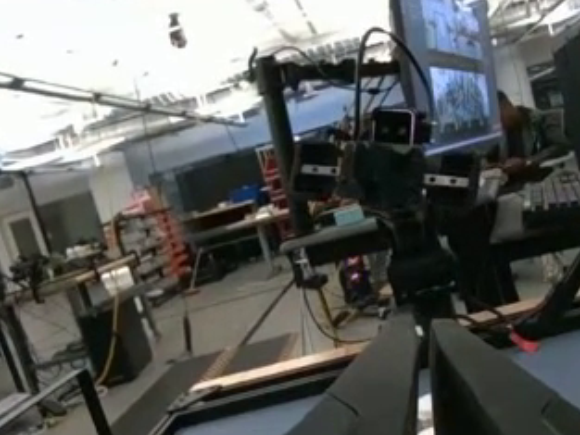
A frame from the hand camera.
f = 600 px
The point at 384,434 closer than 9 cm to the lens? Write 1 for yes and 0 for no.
1
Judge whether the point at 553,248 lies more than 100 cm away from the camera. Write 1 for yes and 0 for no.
0
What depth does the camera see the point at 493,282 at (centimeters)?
71.1 cm
